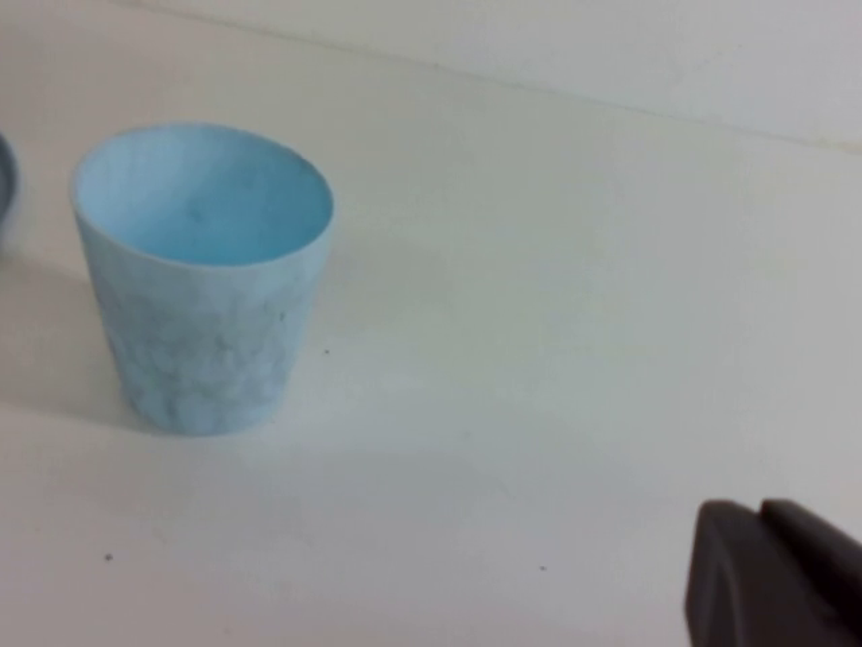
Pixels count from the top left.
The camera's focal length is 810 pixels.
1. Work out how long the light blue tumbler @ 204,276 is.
Roughly 10.5cm
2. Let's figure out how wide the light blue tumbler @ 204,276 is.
Roughly 7.1cm
